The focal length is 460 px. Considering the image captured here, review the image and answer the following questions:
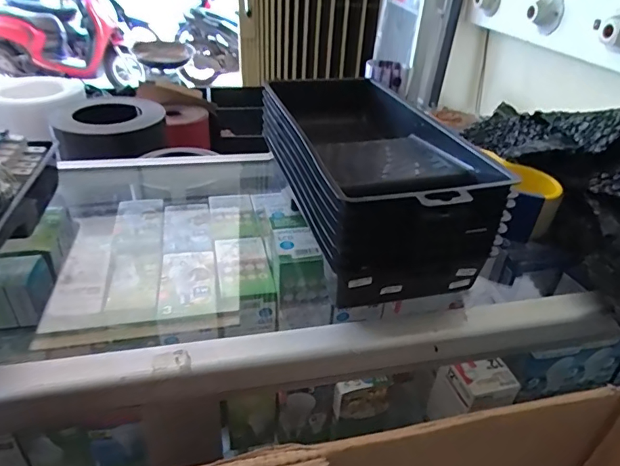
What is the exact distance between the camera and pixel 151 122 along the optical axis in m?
0.971

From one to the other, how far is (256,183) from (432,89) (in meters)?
1.348

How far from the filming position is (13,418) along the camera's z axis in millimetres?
327

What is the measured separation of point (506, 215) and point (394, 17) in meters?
1.802

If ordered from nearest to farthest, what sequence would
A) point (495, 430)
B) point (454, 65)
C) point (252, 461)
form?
1. point (252, 461)
2. point (495, 430)
3. point (454, 65)

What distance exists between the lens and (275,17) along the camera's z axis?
2238mm

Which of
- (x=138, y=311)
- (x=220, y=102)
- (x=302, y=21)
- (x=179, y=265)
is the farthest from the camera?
(x=302, y=21)

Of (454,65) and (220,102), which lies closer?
(454,65)

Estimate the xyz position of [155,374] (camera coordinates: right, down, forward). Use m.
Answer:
(-0.115, 0.105, 0.343)

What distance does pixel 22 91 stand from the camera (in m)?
1.075

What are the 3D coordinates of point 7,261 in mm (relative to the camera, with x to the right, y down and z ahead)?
(-368, 34, 560)

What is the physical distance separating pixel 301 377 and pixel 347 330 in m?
0.054

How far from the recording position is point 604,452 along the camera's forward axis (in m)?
0.425

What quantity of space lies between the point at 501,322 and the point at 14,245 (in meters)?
0.563

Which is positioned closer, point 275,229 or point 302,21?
point 275,229

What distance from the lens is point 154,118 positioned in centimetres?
97.3

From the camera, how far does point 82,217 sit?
654 millimetres

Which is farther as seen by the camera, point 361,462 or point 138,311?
point 138,311

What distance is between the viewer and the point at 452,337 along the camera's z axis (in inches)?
15.60

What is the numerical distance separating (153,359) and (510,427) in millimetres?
295

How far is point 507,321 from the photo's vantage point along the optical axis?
1.368 ft

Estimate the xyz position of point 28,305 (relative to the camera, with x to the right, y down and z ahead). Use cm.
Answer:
(-32.5, 8.4, 52.9)

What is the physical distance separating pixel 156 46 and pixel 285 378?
1848 mm
